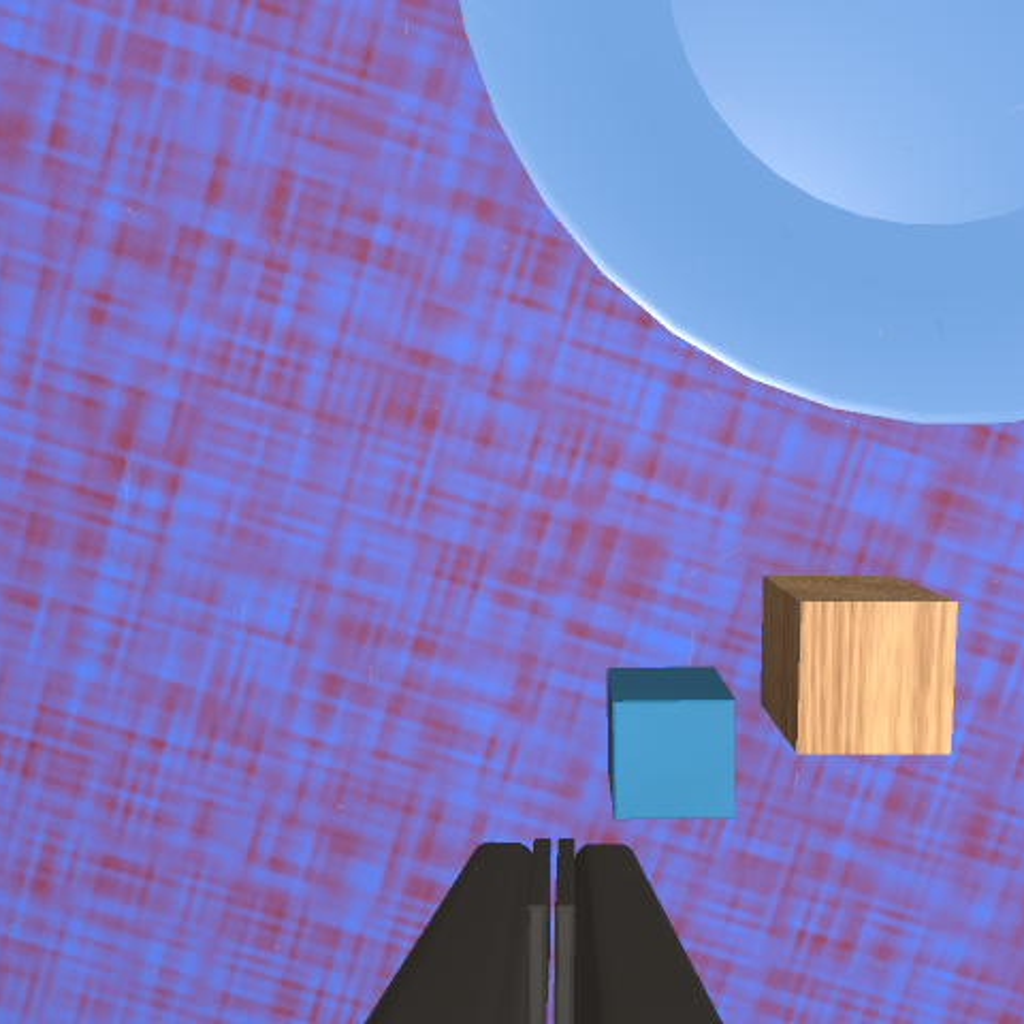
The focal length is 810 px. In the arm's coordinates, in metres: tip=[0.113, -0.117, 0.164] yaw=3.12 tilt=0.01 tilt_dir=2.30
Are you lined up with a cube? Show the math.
Cube: pixel (670, 743)
Where the gripper would land: (560, 679)
Offset right in the picture ≈ 0.026 m
Offset up in the picture ≈ -0.006 m
Picture right, in the arm's axes = (cos(yaw), sin(yaw)) = (cos(3.12), sin(3.12)) = (-1.000, 0.022)
Picture up, in the arm's axes = (-sin(yaw), cos(yaw)) = (-0.022, -1.000)
Move = offset right * picture right + offset up * picture up = 0.026 * (-1.000, 0.022) + (-0.006) * (-0.022, -1.000) = (-0.026, 0.007) m
Target = tip + move = (0.113, -0.117) + (-0.026, 0.007) = (0.087, -0.110) m
Distance to move = sqrt((-0.026)^2 + 0.007^2) = 0.027 m
Lined up (within 0.02 m)? 0.027 >= 0.02, so no
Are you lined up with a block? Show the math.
Block: pixel (858, 664)
Where the gripper would land: (560, 679)
Offset right in the picture ≈ 0.066 m
Offset up in the picture ≈ 0.014 m
Picture right, in the arm's axes = (cos(yaw), sin(yaw)) = (cos(3.12), sin(3.12)) = (-1.000, 0.022)
Picture up, in the arm's axes = (-sin(yaw), cos(yaw)) = (-0.022, -1.000)
Move = offset right * picture right + offset up * picture up = 0.066 * (-1.000, 0.022) + 0.014 * (-0.022, -1.000) = (-0.066, -0.013) m
Target = tip + move = (0.113, -0.117) + (-0.066, -0.013) = (0.047, -0.130) m
Distance to move = sqrt((-0.066)^2 + (-0.013)^2) = 0.067 m
Lined up (within 0.02 m)? 0.067 >= 0.02, so no
